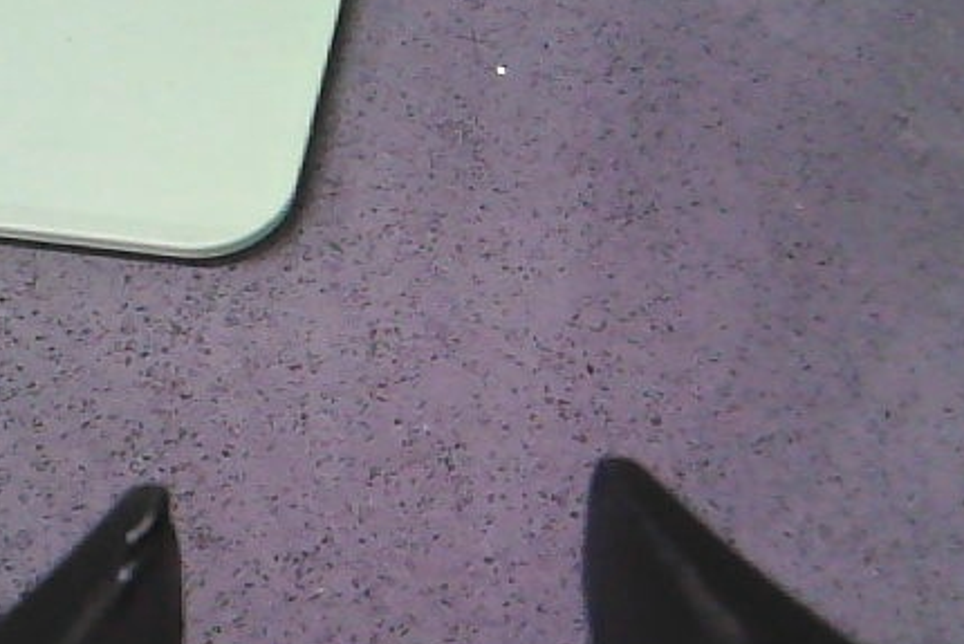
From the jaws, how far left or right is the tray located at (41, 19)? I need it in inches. Left by 5.7 in
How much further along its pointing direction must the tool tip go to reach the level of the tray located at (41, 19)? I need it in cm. 37.5 cm
